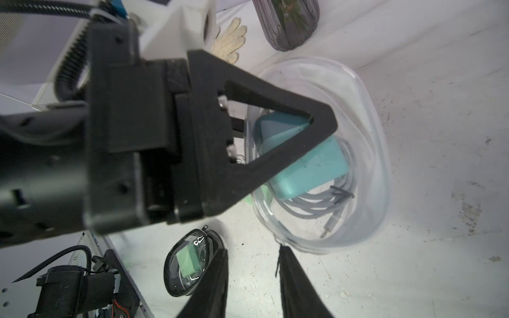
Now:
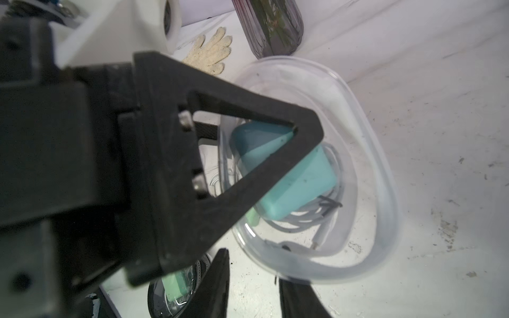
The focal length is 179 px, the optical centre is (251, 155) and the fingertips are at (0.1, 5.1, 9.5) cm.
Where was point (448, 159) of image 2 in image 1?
[473, 140]
